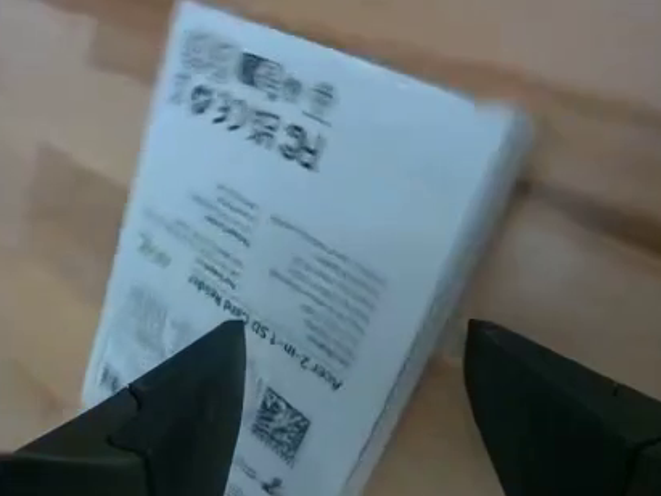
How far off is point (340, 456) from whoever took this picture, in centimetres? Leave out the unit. 11.1
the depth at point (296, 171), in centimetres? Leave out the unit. 10.7
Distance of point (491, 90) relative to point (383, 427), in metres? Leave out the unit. 0.070
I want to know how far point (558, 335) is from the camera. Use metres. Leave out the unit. 0.099
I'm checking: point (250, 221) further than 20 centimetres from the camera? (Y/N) N.
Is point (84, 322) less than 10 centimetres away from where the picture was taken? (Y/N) N.
